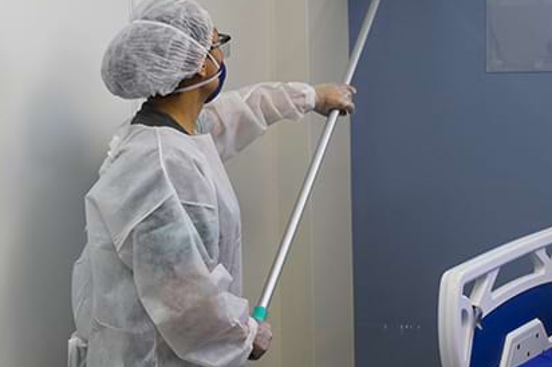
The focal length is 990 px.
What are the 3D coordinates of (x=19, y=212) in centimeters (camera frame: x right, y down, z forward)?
(-50, 6, 197)

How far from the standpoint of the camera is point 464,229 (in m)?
3.09

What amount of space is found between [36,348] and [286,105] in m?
0.80

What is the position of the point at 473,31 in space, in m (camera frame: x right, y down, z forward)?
(0.61, -0.47, 3.04)

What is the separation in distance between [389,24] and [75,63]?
1314 millimetres

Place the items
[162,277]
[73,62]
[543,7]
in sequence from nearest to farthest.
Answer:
[162,277], [73,62], [543,7]

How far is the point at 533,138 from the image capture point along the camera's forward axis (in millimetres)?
2973

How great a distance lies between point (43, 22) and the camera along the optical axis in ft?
6.62

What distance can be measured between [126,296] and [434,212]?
4.90 feet

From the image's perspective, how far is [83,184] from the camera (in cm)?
219

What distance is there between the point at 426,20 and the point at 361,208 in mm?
643

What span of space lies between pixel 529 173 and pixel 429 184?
1.06 feet

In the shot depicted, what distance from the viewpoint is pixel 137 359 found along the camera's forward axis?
6.13ft

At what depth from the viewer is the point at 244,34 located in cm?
288

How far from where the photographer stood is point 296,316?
302cm

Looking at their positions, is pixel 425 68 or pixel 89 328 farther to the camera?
pixel 425 68

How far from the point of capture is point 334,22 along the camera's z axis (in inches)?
123

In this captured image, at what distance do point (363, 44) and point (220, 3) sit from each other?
458 millimetres

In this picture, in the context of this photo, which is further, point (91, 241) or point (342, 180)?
point (342, 180)

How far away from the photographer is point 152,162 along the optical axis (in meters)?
1.84

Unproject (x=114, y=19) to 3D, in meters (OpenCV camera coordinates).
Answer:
(-0.37, -0.37, 2.26)

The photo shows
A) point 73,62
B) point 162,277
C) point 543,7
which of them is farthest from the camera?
point 543,7

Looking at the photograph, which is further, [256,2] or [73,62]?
[256,2]
